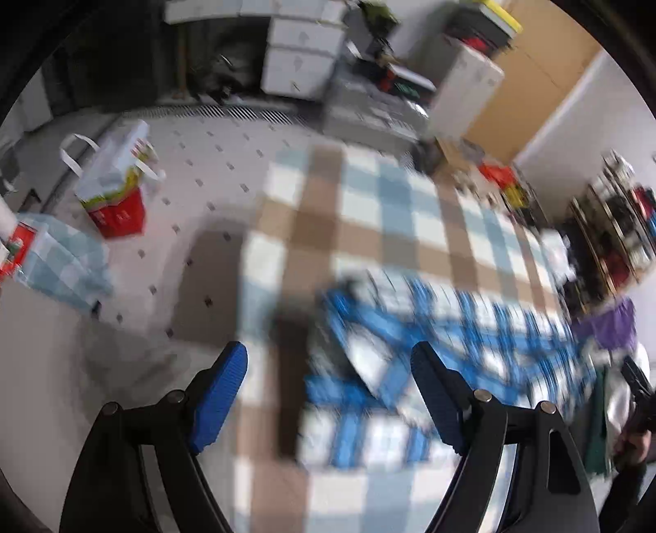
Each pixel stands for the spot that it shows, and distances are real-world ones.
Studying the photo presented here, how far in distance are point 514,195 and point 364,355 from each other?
1.68 metres

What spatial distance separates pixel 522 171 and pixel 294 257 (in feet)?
7.38

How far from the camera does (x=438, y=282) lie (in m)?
0.34

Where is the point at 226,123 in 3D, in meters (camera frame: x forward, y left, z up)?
(1.011, 0.509, 0.788)

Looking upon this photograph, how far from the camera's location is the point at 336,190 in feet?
1.18

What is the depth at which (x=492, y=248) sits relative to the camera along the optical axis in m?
0.41

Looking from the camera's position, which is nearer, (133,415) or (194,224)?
(133,415)

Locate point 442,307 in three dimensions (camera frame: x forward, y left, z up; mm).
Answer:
(267, -131, -31)

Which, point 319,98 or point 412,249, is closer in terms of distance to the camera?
point 412,249

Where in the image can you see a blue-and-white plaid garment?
[447, 358]

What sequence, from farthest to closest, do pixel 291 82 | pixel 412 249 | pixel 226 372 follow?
pixel 291 82 → pixel 412 249 → pixel 226 372

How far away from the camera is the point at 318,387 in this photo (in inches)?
7.72

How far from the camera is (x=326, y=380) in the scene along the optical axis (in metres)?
0.20

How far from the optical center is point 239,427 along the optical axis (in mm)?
203

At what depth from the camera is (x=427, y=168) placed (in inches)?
44.20

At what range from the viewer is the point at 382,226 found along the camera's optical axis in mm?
351

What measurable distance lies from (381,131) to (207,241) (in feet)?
2.81

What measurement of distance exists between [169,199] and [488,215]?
0.99 meters
